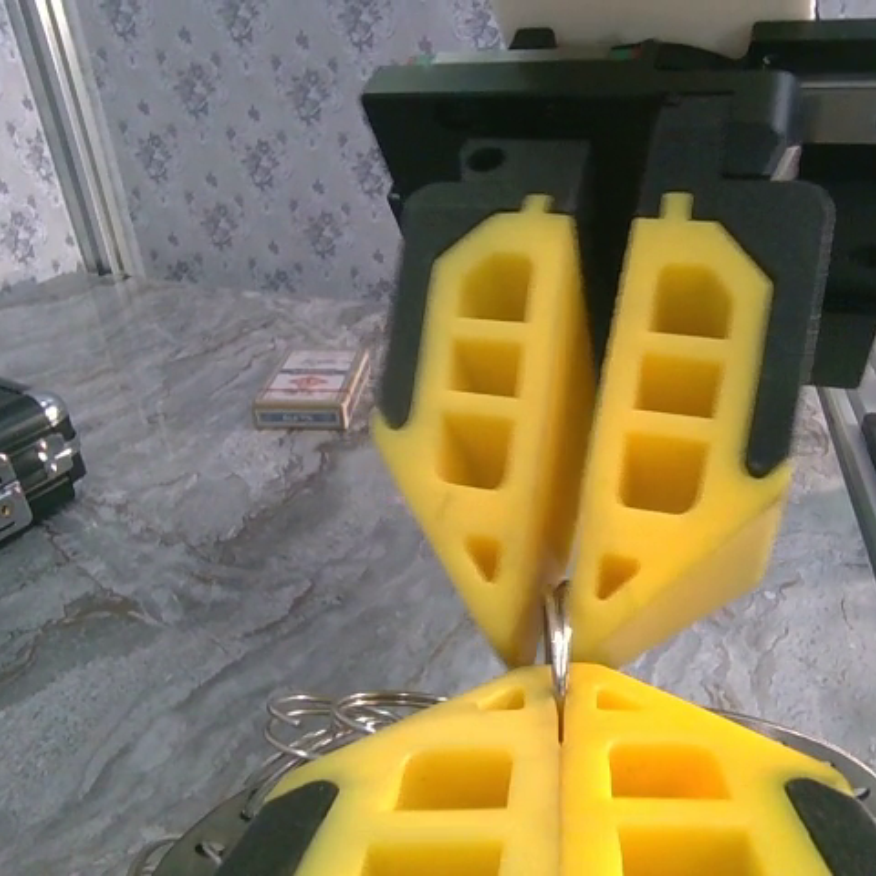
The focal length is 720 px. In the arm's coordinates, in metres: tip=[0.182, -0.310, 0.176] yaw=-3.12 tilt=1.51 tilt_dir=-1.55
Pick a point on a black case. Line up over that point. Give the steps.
Black case: pixel (19, 466)
Going straight down, the gripper lands at: (555, 708)
Error right in the image ≈ -0.253 m
Error up in the image ≈ 0.226 m
Image right, in the arm's axes = (cos(yaw), sin(yaw)) = (cos(-3.12), sin(-3.12)) = (-1.000, -0.022)
Image up, in the arm's axes = (-sin(yaw), cos(yaw)) = (0.022, -1.000)
Move = error right × image right + error up × image up = -0.253 × (-1.000, -0.022) + 0.226 × (0.022, -1.000) = (0.258, -0.220) m
Target = tip + move = (0.182, -0.310) + (0.258, -0.220) = (0.440, -0.530) m
Distance to move = √(0.258² + (-0.220)²) = 0.339 m
Lined up already (within 0.02 m)? 0.339 ≥ 0.02, so no
